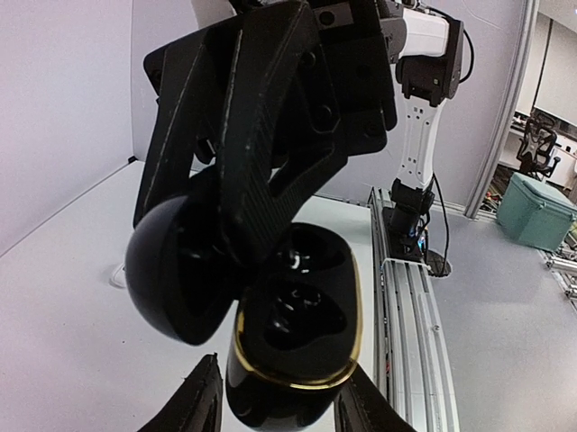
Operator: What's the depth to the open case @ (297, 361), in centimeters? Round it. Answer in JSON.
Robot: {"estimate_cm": 5}
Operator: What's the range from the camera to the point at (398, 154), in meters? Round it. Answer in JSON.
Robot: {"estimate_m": 0.77}
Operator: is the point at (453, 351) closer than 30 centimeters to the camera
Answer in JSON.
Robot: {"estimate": false}
